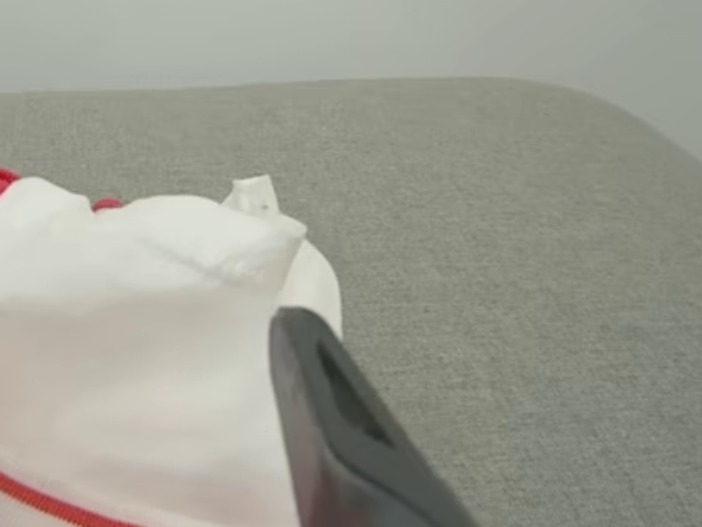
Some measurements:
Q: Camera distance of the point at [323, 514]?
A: 0.089 meters
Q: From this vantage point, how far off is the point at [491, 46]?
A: 0.668 meters
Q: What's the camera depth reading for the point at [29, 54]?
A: 0.563 meters
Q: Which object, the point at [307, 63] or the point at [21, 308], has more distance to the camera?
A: The point at [307, 63]
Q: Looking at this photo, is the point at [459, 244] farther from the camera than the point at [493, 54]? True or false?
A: False
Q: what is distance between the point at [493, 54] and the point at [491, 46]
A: 0.007 meters
